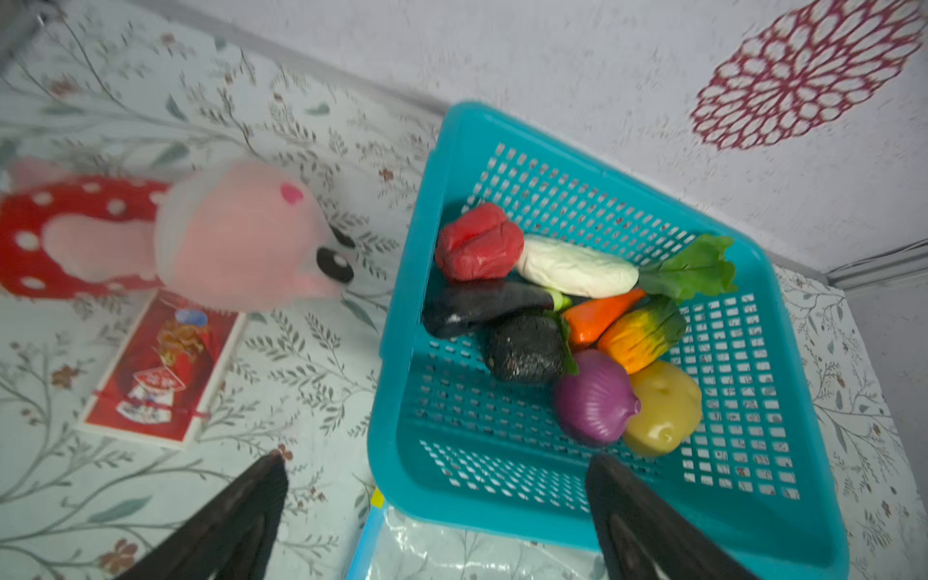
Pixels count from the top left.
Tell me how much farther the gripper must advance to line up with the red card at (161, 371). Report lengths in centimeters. 10.1 cm
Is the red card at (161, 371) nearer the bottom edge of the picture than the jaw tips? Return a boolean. false
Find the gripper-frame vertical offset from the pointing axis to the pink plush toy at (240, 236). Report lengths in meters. up: 0.032 m
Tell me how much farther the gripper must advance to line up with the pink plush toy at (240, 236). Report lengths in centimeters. 10.9 cm
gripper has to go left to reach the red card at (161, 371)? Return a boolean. true
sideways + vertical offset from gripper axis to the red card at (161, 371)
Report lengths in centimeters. left: 17.1 cm; down: 4.8 cm
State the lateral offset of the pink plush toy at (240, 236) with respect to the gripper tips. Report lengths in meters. left: 0.104 m
